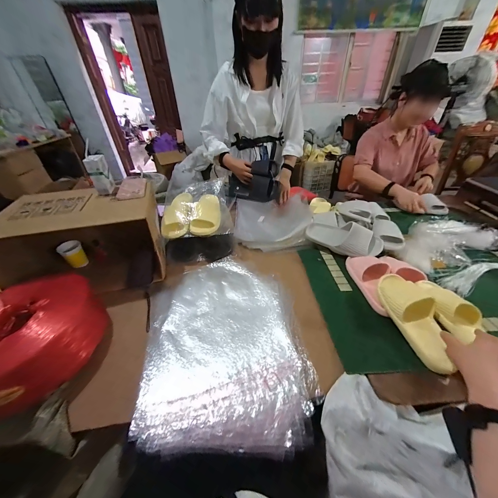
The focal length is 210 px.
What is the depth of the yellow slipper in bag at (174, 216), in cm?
78.3
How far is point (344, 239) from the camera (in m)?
0.722
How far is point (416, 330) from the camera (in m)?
0.511
